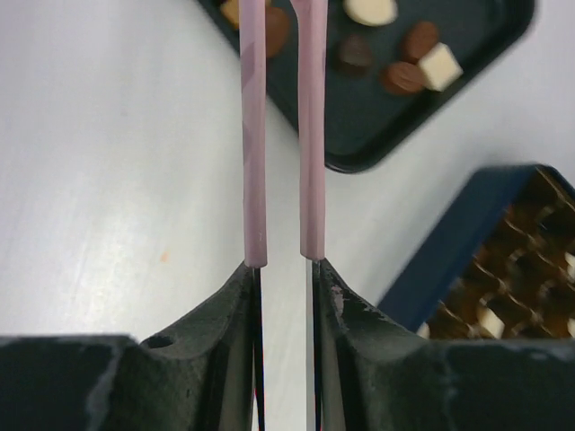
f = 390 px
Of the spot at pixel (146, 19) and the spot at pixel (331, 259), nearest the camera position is the spot at pixel (146, 19).
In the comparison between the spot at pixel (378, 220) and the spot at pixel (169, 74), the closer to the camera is the spot at pixel (169, 74).
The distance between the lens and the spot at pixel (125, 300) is 272 millimetres.
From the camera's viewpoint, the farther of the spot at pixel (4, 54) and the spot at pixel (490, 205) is the spot at pixel (490, 205).
